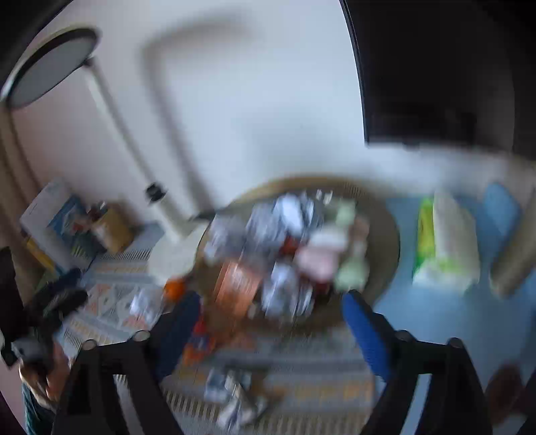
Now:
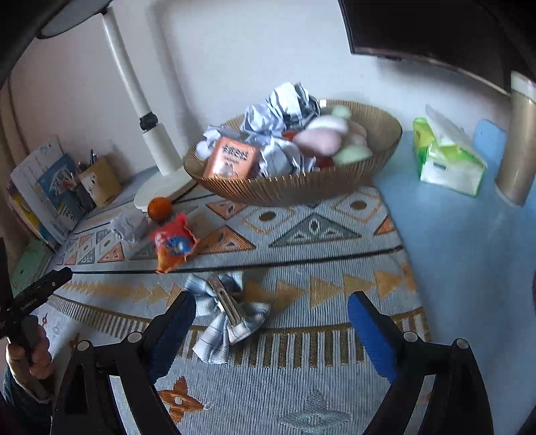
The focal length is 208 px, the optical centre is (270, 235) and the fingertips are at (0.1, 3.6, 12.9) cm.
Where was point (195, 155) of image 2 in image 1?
[203, 258]
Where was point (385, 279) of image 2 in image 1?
[350, 388]
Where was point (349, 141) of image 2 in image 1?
[349, 253]
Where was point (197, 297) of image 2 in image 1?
[218, 390]
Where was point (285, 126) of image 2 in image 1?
[287, 236]
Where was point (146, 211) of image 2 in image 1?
[162, 285]
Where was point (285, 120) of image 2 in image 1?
[288, 234]
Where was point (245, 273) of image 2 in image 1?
[252, 374]
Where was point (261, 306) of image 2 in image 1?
[262, 399]
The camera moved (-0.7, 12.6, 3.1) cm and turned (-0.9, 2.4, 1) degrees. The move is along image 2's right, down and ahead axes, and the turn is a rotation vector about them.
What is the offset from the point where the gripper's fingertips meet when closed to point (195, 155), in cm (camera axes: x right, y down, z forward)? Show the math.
In image 1: (203, 258)
Lens distortion: too large to triangulate
Estimated depth ≈ 24.5 cm
Right of the camera ≈ -9.8 cm
Down from the camera ≈ -10.6 cm
Offset = (right, down, depth) − fingertips = (-9.8, -10.6, 24.5) − (0.1, 3.6, 12.9) = (-9.9, -14.2, 11.6) cm
Is that point where the fingertips would close? no
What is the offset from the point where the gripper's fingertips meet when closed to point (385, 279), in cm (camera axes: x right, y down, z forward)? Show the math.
In image 1: (350, 388)
Lens distortion: too large to triangulate
Estimated depth ≈ 14.4 cm
Right of the camera ≈ 9.1 cm
Down from the camera ≈ 3.5 cm
Offset = (right, down, depth) − fingertips = (9.1, 3.5, 14.4) − (0.1, 3.6, 12.9) = (9.0, -0.1, 1.5) cm
Is that point where the fingertips would close? no
